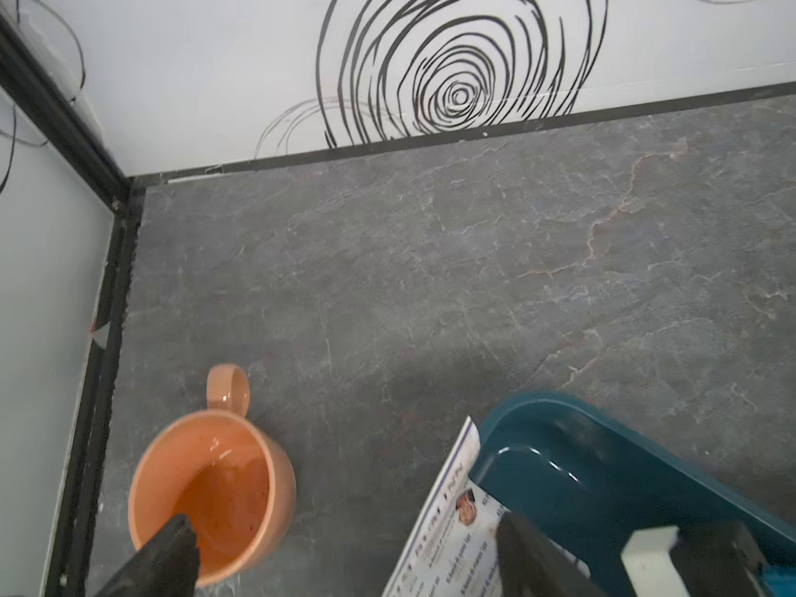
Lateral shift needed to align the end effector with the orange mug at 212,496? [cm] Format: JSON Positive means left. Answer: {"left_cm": 10.3}
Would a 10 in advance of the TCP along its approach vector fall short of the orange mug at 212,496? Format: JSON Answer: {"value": false}
